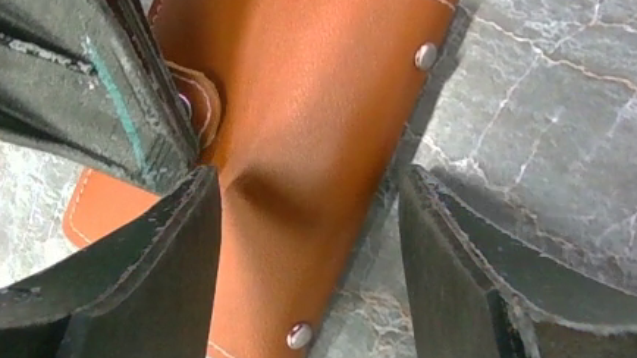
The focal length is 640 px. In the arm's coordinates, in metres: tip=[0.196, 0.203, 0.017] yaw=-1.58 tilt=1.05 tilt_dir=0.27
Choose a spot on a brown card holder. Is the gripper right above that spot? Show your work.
Brown card holder: pixel (300, 27)
Spot straight below the gripper: (310, 177)
Gap right in the picture ≈ -0.001 m
Gap up in the picture ≈ 0.036 m
Picture right, in the arm's axes = (cos(yaw), sin(yaw)) = (cos(-1.58), sin(-1.58)) = (-0.009, -1.000)
Picture up, in the arm's axes = (-sin(yaw), cos(yaw)) = (1.000, -0.009)
Move = gap right × picture right + gap up × picture up = -0.001 × (-0.009, -1.000) + 0.036 × (1.000, -0.009) = (0.036, 0.001) m
New position = tip + move = (0.196, 0.203) + (0.036, 0.001) = (0.232, 0.204) m
Distance to move = √(0.036² + 0.001²) = 0.036 m
Lined up (within 0.02 m)? 0.036 ≥ 0.02, so no
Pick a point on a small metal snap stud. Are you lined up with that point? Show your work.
Small metal snap stud: pixel (300, 332)
Spot straight below the gripper: (310, 177)
Gap right in the picture ≈ -0.005 m
Gap up in the picture ≈ -0.037 m
Picture right, in the arm's axes = (cos(yaw), sin(yaw)) = (cos(-1.58), sin(-1.58)) = (-0.009, -1.000)
Picture up, in the arm's axes = (-sin(yaw), cos(yaw)) = (1.000, -0.009)
Move = gap right × picture right + gap up × picture up = -0.005 × (-0.009, -1.000) + (-0.037) × (1.000, -0.009) = (-0.037, 0.005) m
New position = tip + move = (0.196, 0.203) + (-0.037, 0.005) = (0.159, 0.208) m
Distance to move = √((-0.037)² + 0.005²) = 0.037 m
Lined up (within 0.02 m)? 0.037 ≥ 0.02, so no
